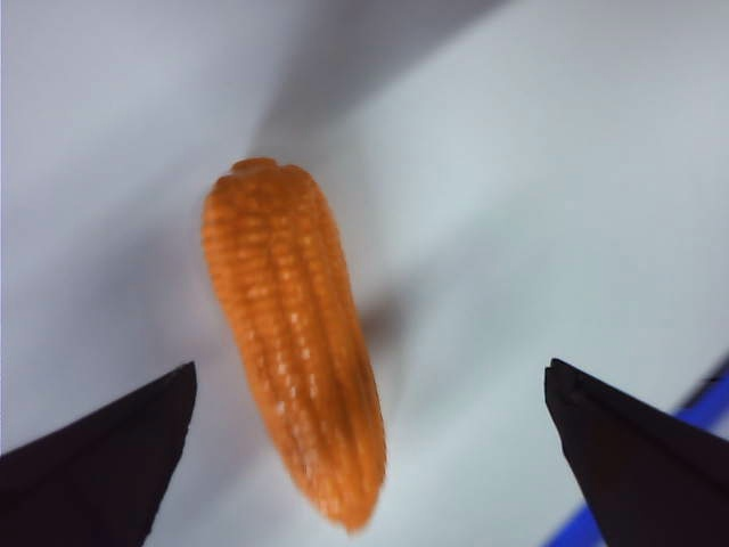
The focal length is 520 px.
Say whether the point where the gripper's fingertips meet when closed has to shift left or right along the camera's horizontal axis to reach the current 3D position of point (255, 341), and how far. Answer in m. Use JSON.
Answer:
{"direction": "left", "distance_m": 0.038}

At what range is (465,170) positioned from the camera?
0.737 feet

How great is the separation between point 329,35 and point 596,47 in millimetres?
122

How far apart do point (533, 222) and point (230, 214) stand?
135 millimetres

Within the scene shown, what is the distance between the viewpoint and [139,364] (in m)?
0.207

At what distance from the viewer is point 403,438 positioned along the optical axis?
0.227 metres

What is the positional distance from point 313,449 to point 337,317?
44mm

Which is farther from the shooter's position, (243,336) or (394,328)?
(394,328)

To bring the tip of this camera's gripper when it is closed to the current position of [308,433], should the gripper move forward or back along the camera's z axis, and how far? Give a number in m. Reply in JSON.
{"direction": "forward", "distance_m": 0.038}

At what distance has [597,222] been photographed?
0.239 meters

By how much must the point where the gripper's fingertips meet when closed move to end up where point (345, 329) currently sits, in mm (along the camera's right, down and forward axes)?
(-9, -7, 48)

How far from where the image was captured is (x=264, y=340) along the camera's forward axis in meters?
0.168

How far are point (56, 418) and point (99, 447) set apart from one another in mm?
145

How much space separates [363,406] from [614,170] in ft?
0.525

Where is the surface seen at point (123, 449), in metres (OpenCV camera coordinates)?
(-0.042, 0.030, 0.088)

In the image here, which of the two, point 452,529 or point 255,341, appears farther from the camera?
point 452,529

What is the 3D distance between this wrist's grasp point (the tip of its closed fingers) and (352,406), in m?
0.049

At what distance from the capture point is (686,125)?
0.247m

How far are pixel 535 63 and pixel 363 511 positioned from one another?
7.91 inches

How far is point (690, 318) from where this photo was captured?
243 millimetres

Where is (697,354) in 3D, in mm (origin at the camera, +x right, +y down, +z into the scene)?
(152, 38, 243)

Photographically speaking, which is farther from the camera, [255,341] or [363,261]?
[363,261]

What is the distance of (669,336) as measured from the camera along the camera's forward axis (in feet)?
0.792

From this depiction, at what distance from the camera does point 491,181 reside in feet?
0.746

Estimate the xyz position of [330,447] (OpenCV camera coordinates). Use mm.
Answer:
(-14, 58, 173)
